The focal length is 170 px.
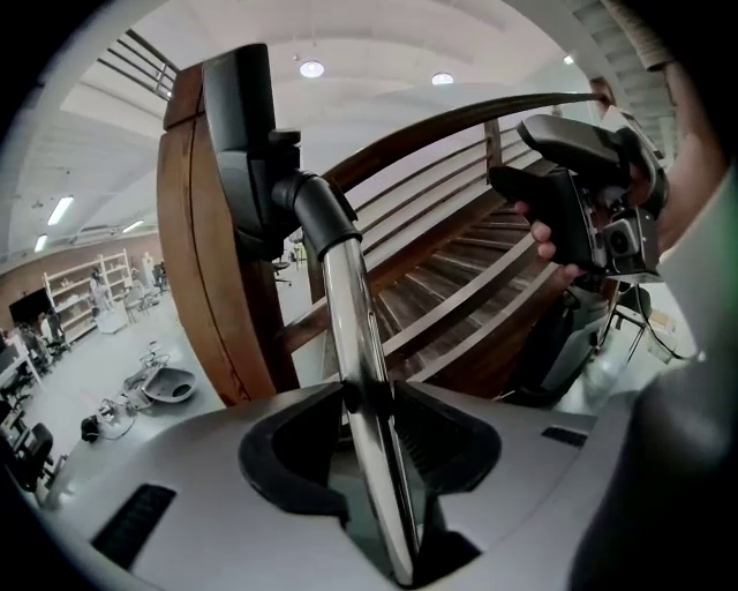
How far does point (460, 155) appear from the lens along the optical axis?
1462 millimetres

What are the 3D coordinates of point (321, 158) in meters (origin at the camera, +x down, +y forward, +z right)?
(-1.401, 1.413, -0.459)

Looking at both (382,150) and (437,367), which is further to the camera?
(437,367)

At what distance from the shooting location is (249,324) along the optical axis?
260 millimetres

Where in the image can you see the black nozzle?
[243,132]

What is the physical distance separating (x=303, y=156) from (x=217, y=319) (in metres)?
1.890

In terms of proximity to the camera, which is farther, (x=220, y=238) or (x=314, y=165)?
(x=314, y=165)

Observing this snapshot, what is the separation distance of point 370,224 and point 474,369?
1.523 m

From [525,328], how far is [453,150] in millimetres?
1977

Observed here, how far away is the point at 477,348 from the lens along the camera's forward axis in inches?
23.46

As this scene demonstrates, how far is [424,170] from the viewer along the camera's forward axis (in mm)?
1506

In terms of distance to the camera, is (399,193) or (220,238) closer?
(220,238)

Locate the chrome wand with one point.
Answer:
(349, 335)

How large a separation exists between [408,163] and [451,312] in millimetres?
1822

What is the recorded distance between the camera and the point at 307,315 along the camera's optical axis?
328mm

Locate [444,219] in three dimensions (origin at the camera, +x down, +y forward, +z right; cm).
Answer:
(-16.0, 31.1, 15.1)

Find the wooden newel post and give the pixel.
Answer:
(189, 267)

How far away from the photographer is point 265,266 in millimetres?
330

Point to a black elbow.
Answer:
(314, 206)

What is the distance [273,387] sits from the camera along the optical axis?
0.315 meters

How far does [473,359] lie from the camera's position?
2.023ft
